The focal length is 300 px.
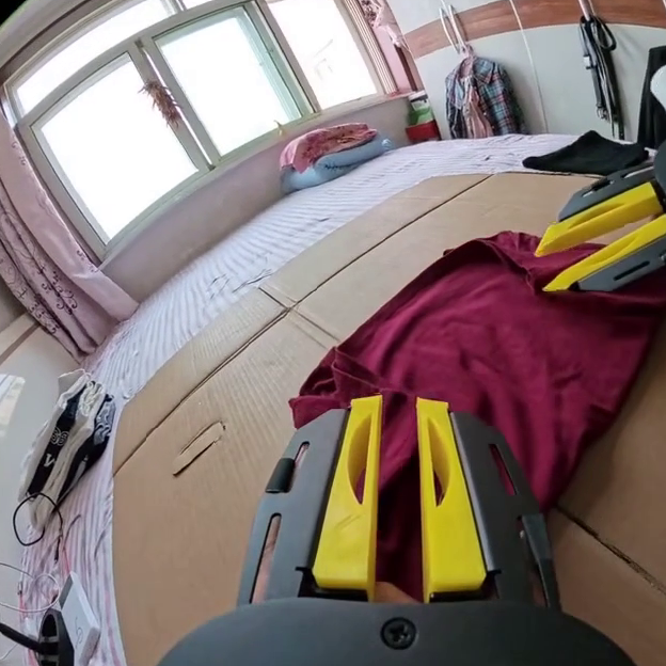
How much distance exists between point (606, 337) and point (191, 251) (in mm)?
3022

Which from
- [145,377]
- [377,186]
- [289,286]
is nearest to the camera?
[289,286]

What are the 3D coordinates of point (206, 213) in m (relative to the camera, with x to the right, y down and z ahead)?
(-1.179, -1.121, 2.643)

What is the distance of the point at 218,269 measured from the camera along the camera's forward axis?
68.52 inches

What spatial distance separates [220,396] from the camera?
2.052ft

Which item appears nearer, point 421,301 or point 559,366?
point 559,366

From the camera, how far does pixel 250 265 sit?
1444mm

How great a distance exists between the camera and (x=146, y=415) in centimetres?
75.3

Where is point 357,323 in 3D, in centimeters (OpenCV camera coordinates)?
(4.4, -1.8, 56.7)

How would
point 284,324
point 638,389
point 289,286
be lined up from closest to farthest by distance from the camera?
point 638,389 → point 284,324 → point 289,286

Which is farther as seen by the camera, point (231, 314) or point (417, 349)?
point (231, 314)

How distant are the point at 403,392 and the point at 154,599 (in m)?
0.511

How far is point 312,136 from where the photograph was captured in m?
2.294

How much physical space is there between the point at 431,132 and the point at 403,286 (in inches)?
131.96

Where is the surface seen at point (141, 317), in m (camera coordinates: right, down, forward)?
(-1.428, -0.175, 2.059)

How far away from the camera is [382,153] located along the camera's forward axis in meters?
2.484

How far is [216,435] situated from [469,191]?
98.8 cm

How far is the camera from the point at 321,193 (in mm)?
2049

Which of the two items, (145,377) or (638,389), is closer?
(638,389)

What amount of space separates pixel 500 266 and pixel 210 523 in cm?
63.5

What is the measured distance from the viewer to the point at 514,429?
0.253m

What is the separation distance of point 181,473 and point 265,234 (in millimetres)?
1589

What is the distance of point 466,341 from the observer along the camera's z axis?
38.2cm
